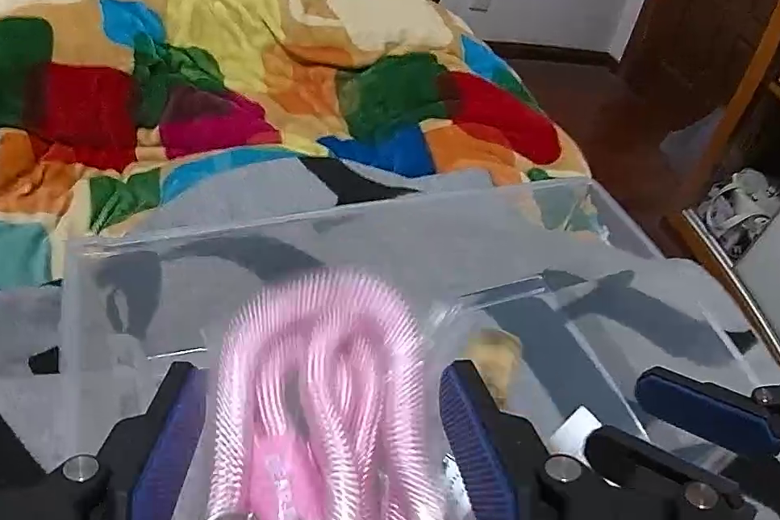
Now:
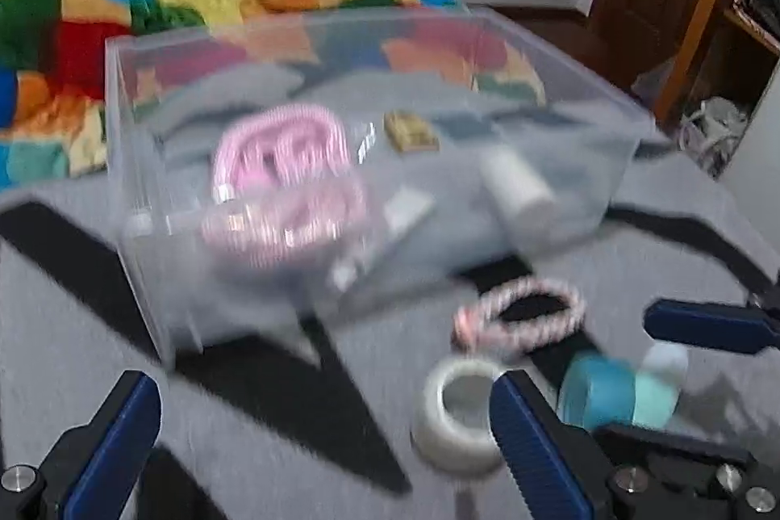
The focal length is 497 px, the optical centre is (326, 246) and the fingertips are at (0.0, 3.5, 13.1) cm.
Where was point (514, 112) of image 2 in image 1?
[591, 298]
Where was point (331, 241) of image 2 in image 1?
out of view
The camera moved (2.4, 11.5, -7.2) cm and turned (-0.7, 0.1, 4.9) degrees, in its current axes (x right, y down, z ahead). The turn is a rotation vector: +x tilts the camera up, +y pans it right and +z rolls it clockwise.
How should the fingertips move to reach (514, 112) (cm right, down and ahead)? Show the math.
Same point in image 1: (591, 298)
Lens distortion: too large to triangulate
Estimated depth ≈ 31.7 cm
Right of the camera ≈ 13.0 cm
Down from the camera ≈ -9.3 cm
From the fingertips = (right, down, depth) - fingertips = (13.0, -9.3, 31.7) - (0.0, 3.5, 13.1) = (13.0, -12.8, 18.6) cm
Between the fingers? no
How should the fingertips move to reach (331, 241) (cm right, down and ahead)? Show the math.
Same point in image 1: out of view, so can't triangulate
Estimated depth ≈ 18.2 cm
Right of the camera = (x - centre x) · depth / focal length = (331 - 326) · 18.2 / 497 = 0.2 cm
Down from the camera = (y - centre y) · depth / focal length = (241 - 246) · 18.2 / 497 = -0.2 cm
From the fingertips = (right, down, depth) - fingertips = (0.2, -0.2, 18.2) - (0.0, 3.5, 13.1) = (0.2, -3.7, 5.1) cm
Between the fingers? no
